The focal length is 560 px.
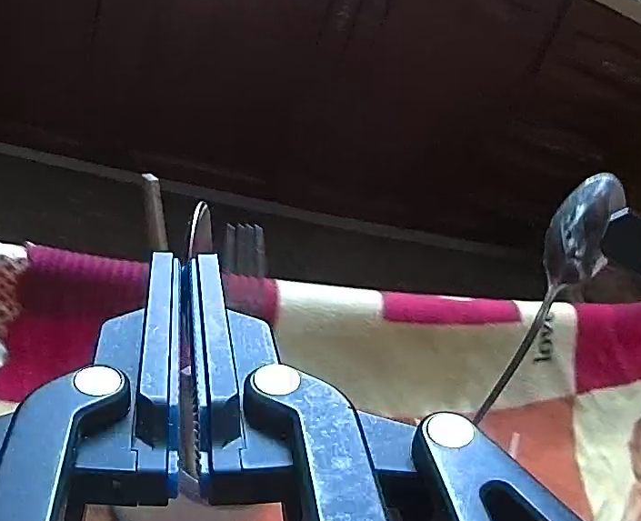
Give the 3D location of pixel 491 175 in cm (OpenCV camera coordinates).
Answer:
(40.9, -18.0, 127.8)

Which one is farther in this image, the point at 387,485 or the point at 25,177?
the point at 25,177

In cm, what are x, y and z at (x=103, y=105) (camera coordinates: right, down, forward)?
(-43.9, -31.2, 104.5)

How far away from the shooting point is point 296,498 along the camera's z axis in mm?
75

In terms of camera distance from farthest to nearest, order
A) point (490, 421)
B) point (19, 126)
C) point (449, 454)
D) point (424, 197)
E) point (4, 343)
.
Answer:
point (424, 197) > point (19, 126) > point (490, 421) > point (4, 343) > point (449, 454)

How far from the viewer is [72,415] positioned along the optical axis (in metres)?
0.073

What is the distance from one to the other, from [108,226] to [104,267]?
0.767 meters

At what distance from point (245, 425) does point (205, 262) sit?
0.150ft

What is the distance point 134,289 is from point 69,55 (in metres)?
0.754

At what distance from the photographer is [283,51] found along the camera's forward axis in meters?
0.994

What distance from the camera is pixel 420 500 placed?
77mm

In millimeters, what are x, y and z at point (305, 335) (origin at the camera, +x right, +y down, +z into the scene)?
(-10, 62, 458)

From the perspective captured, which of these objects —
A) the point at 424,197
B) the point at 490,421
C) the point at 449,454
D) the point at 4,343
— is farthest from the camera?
the point at 424,197

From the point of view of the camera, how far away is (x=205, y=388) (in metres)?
0.086

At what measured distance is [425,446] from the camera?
77 mm

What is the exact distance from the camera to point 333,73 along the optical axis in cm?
103.9

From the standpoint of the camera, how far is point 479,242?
1.449m

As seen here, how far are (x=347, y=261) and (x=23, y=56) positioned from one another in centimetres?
84.2

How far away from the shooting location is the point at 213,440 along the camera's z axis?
7.7 cm

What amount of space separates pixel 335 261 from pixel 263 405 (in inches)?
48.14

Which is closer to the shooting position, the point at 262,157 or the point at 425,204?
the point at 262,157

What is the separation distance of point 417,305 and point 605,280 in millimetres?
948

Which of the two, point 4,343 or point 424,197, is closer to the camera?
point 4,343
